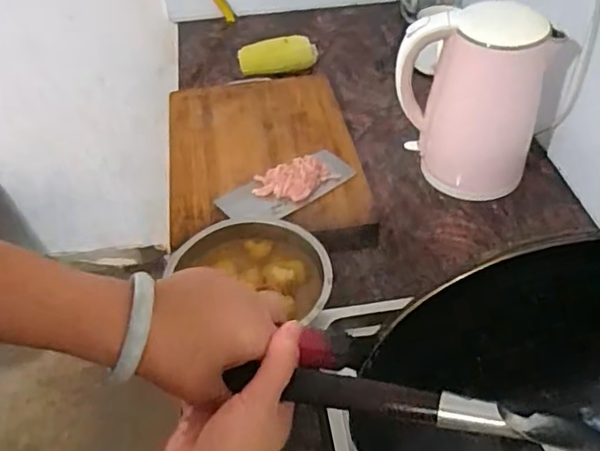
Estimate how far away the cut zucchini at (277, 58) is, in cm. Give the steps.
Opposite edges: (237, 60), (317, 51)
Physical size ≈ 15.1 cm
Size in pixels = sqrt((317 - 237)^2 + (60 - 51)^2) = 81 px
Focal length ≈ 590 px
Depth = focal length * physical size / size in pixels = 590 * 15.1 / 81 = 110.0 cm
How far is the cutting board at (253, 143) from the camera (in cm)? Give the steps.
Opposite edges: (169, 192), (371, 192)
Physical size ≈ 31.6 cm
Size in pixels = 371 - 169 = 202 px
Depth = focal length * physical size / size in pixels = 590 * 31.6 / 202 = 92.3 cm
